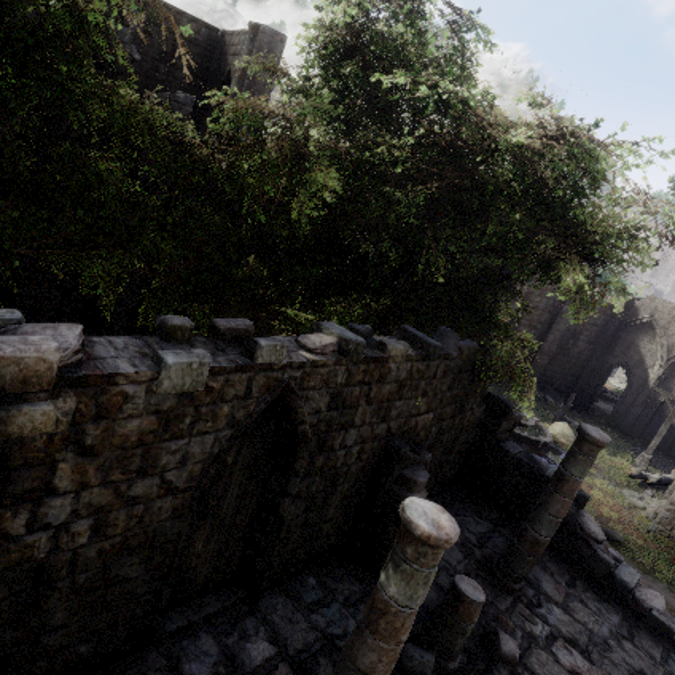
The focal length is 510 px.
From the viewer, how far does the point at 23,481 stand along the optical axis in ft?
14.7

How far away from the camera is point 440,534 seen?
549 cm

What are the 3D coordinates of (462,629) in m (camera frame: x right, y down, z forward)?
(1.97, 4.75, 9.15)

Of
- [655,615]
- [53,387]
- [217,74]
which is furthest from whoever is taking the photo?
[217,74]

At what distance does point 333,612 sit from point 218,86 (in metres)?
23.7

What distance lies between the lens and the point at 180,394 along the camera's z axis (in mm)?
5466

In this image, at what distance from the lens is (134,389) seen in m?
4.95

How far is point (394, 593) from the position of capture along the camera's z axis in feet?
18.8

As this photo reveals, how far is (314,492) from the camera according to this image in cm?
887

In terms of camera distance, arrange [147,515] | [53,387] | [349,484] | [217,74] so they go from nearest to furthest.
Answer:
[53,387], [147,515], [349,484], [217,74]

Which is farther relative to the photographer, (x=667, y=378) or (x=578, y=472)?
(x=667, y=378)

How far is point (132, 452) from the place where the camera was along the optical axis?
17.5ft

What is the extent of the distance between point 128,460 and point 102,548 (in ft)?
4.03

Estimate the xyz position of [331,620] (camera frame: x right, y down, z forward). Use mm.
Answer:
(-176, 4803, 9268)

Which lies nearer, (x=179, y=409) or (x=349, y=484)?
(x=179, y=409)

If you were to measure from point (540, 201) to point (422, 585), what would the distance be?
7.67m

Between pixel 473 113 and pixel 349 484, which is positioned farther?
pixel 349 484

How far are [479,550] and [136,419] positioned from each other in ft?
34.3

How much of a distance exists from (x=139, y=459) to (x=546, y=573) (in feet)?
37.4

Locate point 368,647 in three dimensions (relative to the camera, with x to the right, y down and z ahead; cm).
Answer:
(28, 334, 595)

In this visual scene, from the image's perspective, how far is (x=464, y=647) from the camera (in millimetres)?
10132

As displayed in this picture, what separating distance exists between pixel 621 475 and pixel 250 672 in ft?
82.6

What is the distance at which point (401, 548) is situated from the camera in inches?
224
